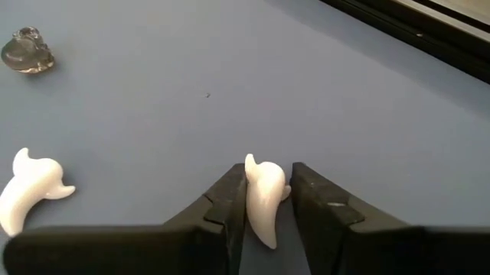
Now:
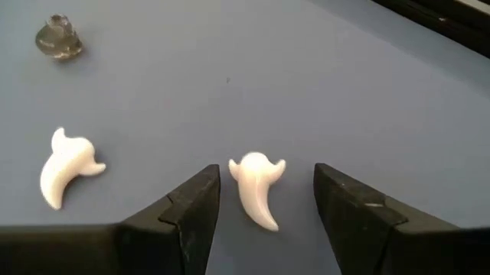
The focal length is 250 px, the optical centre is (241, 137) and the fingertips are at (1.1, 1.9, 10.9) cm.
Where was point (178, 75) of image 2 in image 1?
[158, 87]
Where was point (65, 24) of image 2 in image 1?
[35, 37]
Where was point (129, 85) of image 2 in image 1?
[105, 100]
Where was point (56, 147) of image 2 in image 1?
[18, 169]
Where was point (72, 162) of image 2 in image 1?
[37, 185]
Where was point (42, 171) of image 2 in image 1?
[1, 196]
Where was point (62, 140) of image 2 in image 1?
[25, 161]
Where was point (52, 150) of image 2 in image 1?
[13, 173]
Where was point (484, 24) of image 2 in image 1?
[458, 40]
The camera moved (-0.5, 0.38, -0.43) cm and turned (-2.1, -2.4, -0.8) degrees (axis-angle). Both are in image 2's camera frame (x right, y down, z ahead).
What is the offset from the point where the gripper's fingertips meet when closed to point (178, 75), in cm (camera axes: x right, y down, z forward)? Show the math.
In image 1: (158, 87)
Lens distortion: small
Without the rotation = (158, 87) rotated by (2.1, 2.4, 0.8) degrees = (170, 77)
Shift in x = 170 − 178 = -8 px, too small to triangulate
Estimated depth ≈ 13.6 cm
Right of the camera = (x − centre x) × depth / focal length = (178 − 241) × 13.6 / 250 = -3.4 cm
Down from the camera = (y − centre y) × depth / focal length = (75 − 137) × 13.6 / 250 = -3.4 cm
From the fingertips = (right, down, depth) − fingertips = (-3.4, -3.4, 13.6) − (1.1, 1.9, 10.9) = (-4.5, -5.3, 2.7) cm
Between the fingers? no
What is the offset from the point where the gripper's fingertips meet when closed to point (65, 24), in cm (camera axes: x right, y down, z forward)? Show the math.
In image 1: (35, 37)
Lens distortion: small
Without the rotation = (35, 37) rotated by (2.1, 2.4, 0.8) degrees = (50, 27)
Shift in x = 50 − 65 = -15 px
Pixels from centre = 50 − 241 = -191 px
Depth = (focal length × move right − pixels from centre × move ahead) / shift = (250 × (-0.5) − (-191) × (-0.43)) / (-15) = (-125 − 82.13) / (-15) = -207.13 / (-15) = 13.8 cm
Right of the camera ≈ -9.9 cm
Down from the camera ≈ -6.4 cm
From the fingertips = (right, down, depth) − fingertips = (-9.9, -6.4, 13.8) − (1.1, 1.9, 10.9) = (-11.0, -8.3, 2.9) cm
Between the fingers? no
